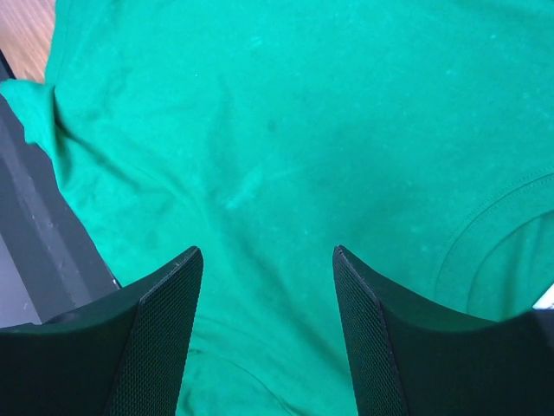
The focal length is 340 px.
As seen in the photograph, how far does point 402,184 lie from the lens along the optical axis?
0.752ft

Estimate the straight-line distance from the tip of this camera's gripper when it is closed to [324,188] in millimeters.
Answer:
115

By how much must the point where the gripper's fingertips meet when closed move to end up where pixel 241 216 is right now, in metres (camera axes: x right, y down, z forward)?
(-0.024, -0.014, 0.128)

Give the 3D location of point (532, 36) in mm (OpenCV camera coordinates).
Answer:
(149, -101, 197)

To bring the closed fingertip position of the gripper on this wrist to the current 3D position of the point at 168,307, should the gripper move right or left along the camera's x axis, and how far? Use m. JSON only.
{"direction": "left", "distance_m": 0.029}

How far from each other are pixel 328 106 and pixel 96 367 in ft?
0.729

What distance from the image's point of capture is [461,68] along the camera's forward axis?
21.2 centimetres

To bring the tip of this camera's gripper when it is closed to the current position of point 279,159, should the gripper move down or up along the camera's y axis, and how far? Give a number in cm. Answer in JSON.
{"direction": "up", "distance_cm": 5.8}

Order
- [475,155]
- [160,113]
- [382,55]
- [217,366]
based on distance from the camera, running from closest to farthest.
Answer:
[475,155] → [382,55] → [217,366] → [160,113]

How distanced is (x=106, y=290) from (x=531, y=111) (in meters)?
0.377

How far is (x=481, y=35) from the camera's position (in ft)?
0.679

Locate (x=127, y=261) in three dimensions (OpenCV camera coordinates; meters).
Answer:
(-0.146, 0.050, 0.326)

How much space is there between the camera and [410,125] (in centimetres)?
22.6

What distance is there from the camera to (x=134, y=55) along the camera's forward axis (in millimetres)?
319

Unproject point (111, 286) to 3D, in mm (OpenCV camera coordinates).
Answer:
(-167, 76, 336)

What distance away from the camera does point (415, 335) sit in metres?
0.061

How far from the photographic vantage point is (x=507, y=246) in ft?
0.676

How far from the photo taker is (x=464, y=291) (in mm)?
215

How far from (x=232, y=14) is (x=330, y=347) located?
27.4 cm

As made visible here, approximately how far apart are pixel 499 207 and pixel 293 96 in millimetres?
159

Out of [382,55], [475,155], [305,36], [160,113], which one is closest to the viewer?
[475,155]

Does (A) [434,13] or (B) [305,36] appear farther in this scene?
(B) [305,36]

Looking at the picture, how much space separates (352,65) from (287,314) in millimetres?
190

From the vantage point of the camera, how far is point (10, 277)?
401 millimetres

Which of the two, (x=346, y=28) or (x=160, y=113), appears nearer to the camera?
(x=346, y=28)

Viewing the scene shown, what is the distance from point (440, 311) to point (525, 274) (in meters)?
0.166

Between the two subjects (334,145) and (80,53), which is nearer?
(334,145)
